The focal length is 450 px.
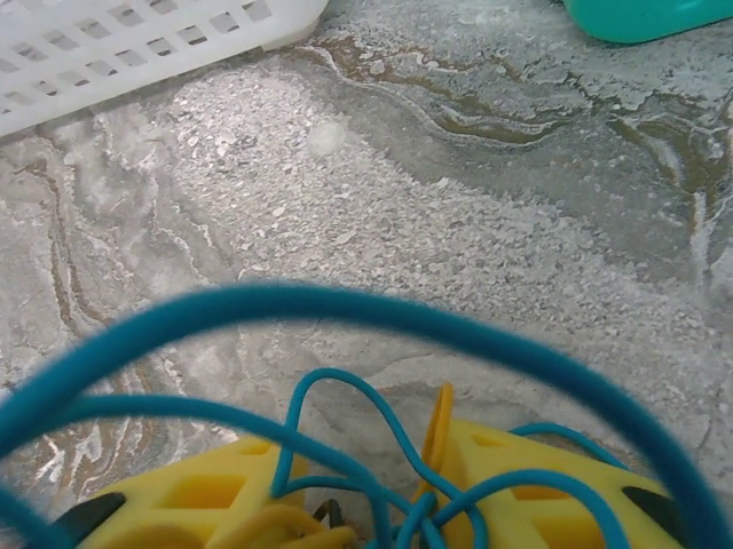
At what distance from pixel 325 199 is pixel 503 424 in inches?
2.92

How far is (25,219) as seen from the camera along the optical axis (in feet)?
0.507

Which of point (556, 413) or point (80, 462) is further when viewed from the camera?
point (80, 462)

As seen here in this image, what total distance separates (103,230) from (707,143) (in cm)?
17.1

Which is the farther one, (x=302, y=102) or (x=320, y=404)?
(x=302, y=102)

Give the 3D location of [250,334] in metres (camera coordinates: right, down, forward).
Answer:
(-0.031, 0.016, 0.117)

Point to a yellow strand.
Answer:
(439, 424)

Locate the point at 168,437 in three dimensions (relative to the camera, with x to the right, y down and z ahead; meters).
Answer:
(-0.051, 0.041, 0.113)

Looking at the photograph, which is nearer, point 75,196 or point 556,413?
point 556,413

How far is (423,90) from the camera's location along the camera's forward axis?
13.1cm

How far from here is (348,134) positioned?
0.435 ft

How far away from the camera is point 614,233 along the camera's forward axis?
0.103 m

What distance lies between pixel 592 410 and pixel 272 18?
0.131 meters

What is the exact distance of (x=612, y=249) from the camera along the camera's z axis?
0.102 metres

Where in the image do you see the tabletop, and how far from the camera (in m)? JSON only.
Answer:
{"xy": [481, 228], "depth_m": 0.112}

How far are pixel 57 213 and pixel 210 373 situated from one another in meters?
0.088

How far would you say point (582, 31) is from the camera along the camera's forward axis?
125 millimetres

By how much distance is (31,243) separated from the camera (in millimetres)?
150

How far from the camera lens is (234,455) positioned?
77 mm
